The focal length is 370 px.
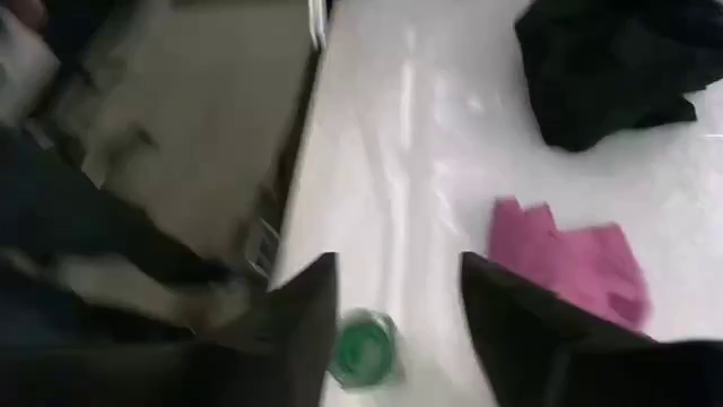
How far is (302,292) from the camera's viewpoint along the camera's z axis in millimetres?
78

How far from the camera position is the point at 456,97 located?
1.440 feet

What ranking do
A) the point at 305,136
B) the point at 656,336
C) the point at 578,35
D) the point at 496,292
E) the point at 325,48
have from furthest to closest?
the point at 325,48 > the point at 305,136 > the point at 578,35 > the point at 656,336 > the point at 496,292

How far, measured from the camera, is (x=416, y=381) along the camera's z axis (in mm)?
305

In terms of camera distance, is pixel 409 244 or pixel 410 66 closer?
pixel 409 244

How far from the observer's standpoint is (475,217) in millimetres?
364

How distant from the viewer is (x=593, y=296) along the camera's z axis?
10.93 inches

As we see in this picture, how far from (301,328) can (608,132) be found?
399 millimetres

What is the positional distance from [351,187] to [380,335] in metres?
0.209

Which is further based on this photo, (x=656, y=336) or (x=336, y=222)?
(x=336, y=222)

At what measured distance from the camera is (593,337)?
5.9cm

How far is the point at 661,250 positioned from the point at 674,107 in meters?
0.156

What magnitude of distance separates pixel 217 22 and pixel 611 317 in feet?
2.176

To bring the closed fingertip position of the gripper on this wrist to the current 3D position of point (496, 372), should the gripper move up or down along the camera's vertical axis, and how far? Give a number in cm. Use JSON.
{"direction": "down", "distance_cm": 2.0}

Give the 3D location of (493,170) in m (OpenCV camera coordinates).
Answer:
(0.131, -0.037, 0.385)

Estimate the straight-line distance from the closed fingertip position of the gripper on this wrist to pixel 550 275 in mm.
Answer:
218

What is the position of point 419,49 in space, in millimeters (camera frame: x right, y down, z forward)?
(69, -208, 488)

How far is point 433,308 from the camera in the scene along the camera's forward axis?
0.330 m

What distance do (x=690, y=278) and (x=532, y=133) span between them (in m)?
0.191

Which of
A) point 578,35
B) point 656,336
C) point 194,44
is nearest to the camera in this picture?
point 656,336

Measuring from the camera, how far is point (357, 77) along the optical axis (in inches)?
18.99

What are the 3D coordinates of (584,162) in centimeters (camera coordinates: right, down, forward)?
(22.1, -4.4, 37.2)

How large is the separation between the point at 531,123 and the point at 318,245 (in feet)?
0.880

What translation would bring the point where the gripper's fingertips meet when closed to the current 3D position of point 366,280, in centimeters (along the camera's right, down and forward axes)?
(-1.2, 5.4, 24.2)

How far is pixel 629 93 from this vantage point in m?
0.327

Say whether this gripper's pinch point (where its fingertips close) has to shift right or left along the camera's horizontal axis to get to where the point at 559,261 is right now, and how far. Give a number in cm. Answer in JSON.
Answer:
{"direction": "right", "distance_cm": 13.9}
